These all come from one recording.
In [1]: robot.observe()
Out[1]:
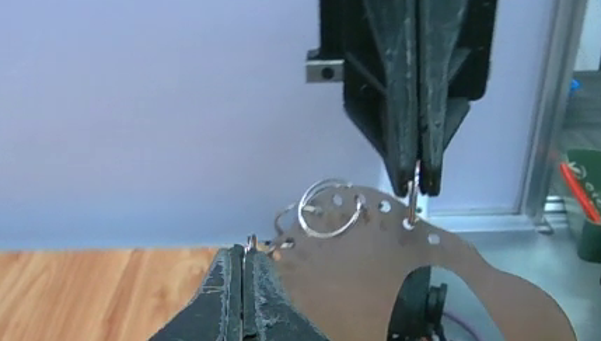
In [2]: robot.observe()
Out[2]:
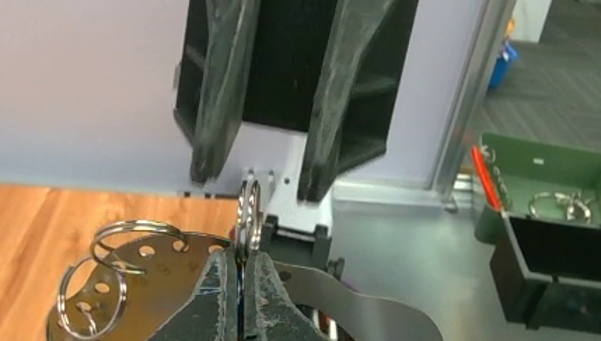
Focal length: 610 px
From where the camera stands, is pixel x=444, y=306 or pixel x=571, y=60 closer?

pixel x=444, y=306

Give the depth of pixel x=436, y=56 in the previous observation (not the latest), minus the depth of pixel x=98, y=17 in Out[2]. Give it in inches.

-21.4 inches

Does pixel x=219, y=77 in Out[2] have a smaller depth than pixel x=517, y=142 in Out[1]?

yes

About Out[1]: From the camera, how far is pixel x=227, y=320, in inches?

3.8 inches

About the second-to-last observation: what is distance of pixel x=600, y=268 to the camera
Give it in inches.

30.5 inches

